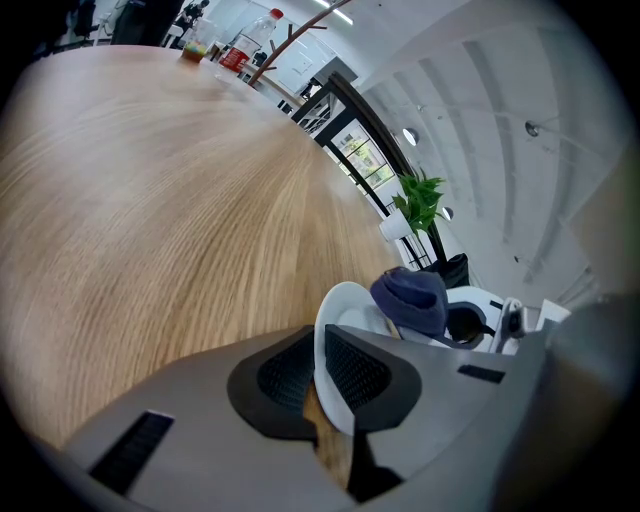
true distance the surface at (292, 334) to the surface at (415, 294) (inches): 4.3
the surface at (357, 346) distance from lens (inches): 2.9
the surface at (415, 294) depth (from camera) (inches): 4.7
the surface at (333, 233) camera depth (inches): 8.4
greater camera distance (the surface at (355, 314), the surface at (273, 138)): surface at (273, 138)
